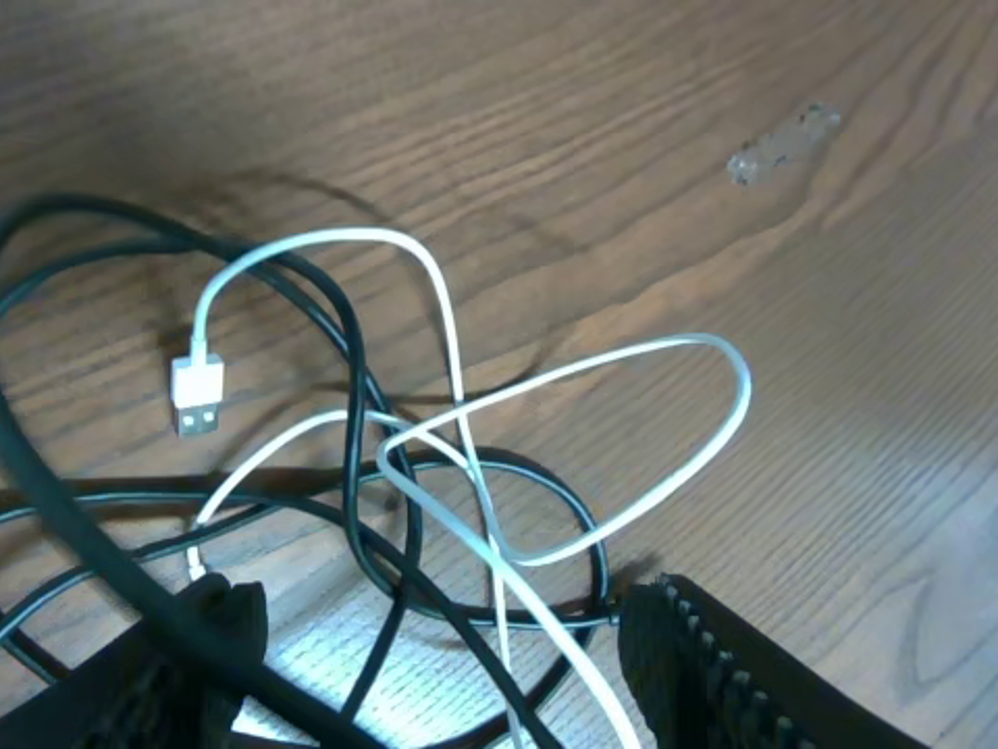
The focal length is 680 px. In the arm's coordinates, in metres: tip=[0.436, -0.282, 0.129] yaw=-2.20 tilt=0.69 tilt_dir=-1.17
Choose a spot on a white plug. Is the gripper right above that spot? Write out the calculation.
White plug: at (198, 392)
Going straight down, the gripper lands at: (279, 526)
Error right in the image ≈ -0.027 m
Error up in the image ≈ 0.041 m
Image right, in the arm's axes = (cos(yaw), sin(yaw)) = (cos(-2.20), sin(-2.20)) = (-0.589, -0.808)
Image up, in the arm's axes = (-sin(yaw), cos(yaw)) = (0.808, -0.589)
Move = error right × image right + error up × image up = -0.027 × (-0.589, -0.808) + 0.041 × (0.808, -0.589) = (0.049, -0.002) m
Goal = tip + move = (0.436, -0.282) + (0.049, -0.002) = (0.485, -0.284) m
Length of the move = √(0.049² + (-0.002)²) = 0.049 m
Lined up (within 0.02 m)? 0.049 ≥ 0.02, so no
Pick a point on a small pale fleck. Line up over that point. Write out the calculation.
Small pale fleck: at (782, 142)
Going straight down, the gripper lands at: (279, 526)
Error right in the image ≈ 0.224 m
Error up in the image ≈ 0.171 m
Image right, in the arm's axes = (cos(yaw), sin(yaw)) = (cos(-2.20), sin(-2.20)) = (-0.589, -0.808)
Image up, in the arm's axes = (-sin(yaw), cos(yaw)) = (0.808, -0.589)
Move = error right × image right + error up × image up = 0.224 × (-0.589, -0.808) + 0.171 × (0.808, -0.589) = (0.006, -0.282) m
Goal = tip + move = (0.436, -0.282) + (0.006, -0.282) = (0.442, -0.564) m
Length of the move = √(0.006² + (-0.282)²) = 0.282 m
Lined up already (within 0.02 m)? 0.282 ≥ 0.02, so no
